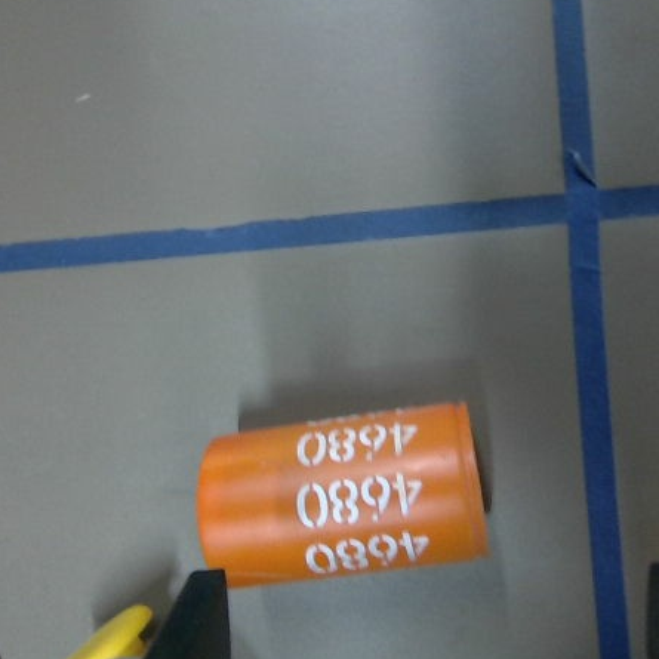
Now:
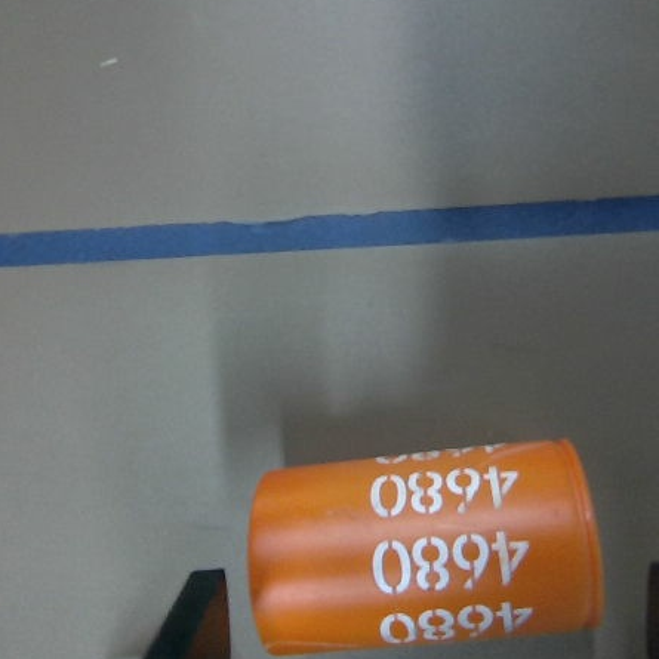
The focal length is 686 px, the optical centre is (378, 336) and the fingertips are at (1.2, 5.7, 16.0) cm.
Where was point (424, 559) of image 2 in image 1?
[338, 498]
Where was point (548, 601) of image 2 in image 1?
[440, 530]
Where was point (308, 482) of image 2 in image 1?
[249, 442]
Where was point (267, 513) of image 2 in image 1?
[214, 467]
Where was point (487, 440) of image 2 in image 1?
[400, 405]
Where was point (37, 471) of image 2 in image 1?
[30, 447]
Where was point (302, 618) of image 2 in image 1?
[242, 551]
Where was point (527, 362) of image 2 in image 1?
[438, 339]
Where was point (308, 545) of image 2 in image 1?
[246, 491]
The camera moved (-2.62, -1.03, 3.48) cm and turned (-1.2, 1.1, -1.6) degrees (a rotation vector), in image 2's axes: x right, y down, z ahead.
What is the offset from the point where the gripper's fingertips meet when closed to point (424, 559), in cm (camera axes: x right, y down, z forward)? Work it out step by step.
Same point in image 1: (338, 498)
Lens distortion: small
With the camera's turn undone = (338, 498) rotated by (1.2, -1.1, 1.6) degrees = (321, 482)
Disparity in x = 321 - 424 = -103 px
Pixels from centre = 321 - 378 = -57 px
Depth = (focal length × move right - pixels from centre × move ahead) / disparity = (686 × (-2.62) - (-57) × 3.48) / (-103) = (-1797.32 - (-198.36)) / (-103) = -1598.96 / (-103) = 15.5 cm
Right of the camera = (x - centre x) × depth / focal length = (424 - 378) × 15.5 / 686 = 1.0 cm
Down from the camera = (y - centre y) × depth / focal length = (559 - 336) × 15.5 / 686 = 5.0 cm
Offset = (right, down, depth) - fingertips = (1.0, 5.0, 15.5) - (1.2, 5.7, 16.0) = (-0.2, -0.7, -0.5) cm
Between the fingers? yes
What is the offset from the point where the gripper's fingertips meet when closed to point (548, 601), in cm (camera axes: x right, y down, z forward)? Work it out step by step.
Same point in image 1: (440, 530)
Lens distortion: small
With the camera's turn undone = (440, 530) rotated by (1.2, -1.1, 1.6) degrees = (421, 516)
Disparity in x = 421 - 548 = -127 px
Pixels from centre = 421 - 378 = 43 px
Depth = (focal length × move right - pixels from centre × move ahead) / disparity = (686 × (-2.62) - 43 × 3.48) / (-127) = (-1797.32 - 149.64) / (-127) = -1946.96 / (-127) = 15.3 cm
Right of the camera = (x - centre x) × depth / focal length = (548 - 378) × 15.3 / 686 = 3.8 cm
Down from the camera = (y - centre y) × depth / focal length = (601 - 336) × 15.3 / 686 = 5.9 cm
Offset = (right, down, depth) - fingertips = (3.8, 5.9, 15.3) - (1.2, 5.7, 16.0) = (2.6, 0.2, -0.7) cm
Between the fingers? maybe
